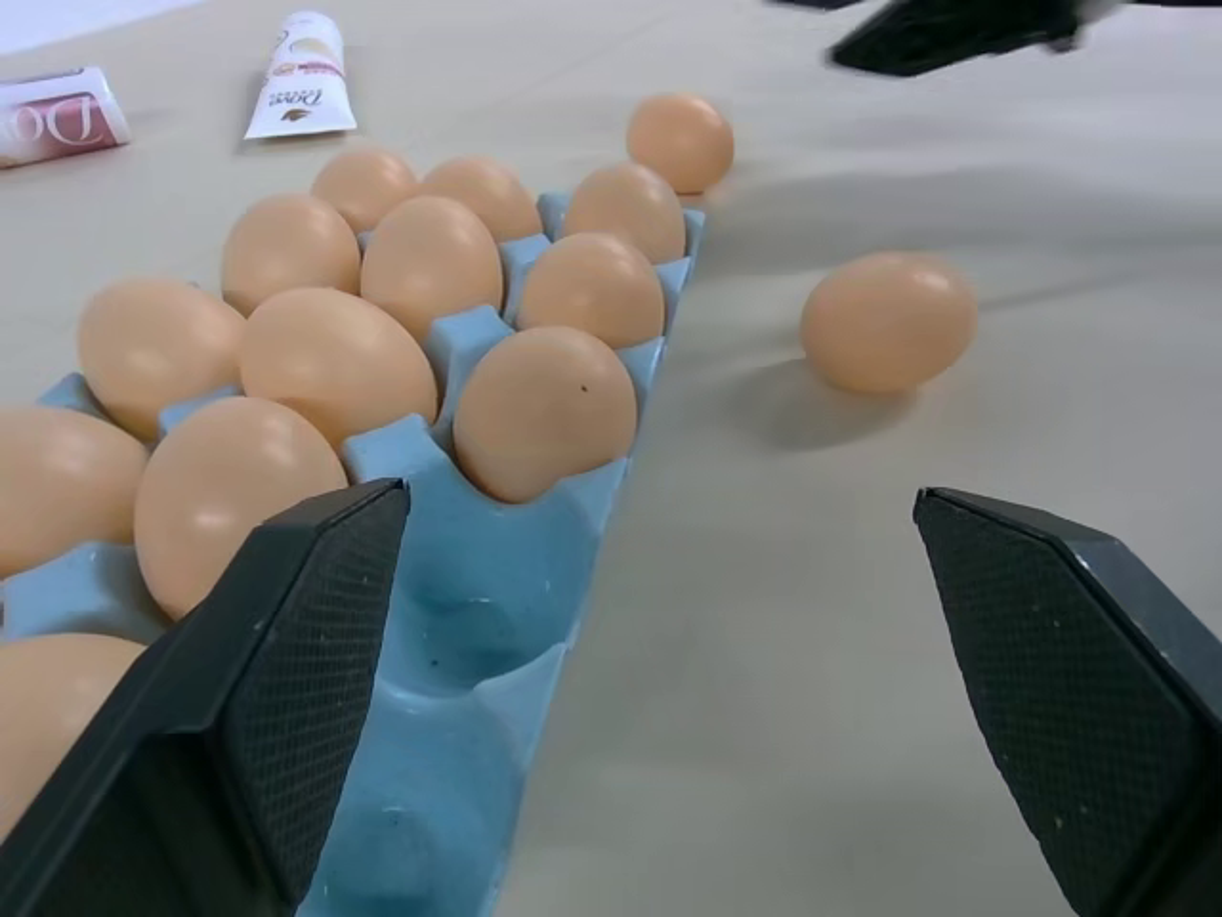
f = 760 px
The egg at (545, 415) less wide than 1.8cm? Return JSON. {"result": false}
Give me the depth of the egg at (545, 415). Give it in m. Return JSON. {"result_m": 0.166}
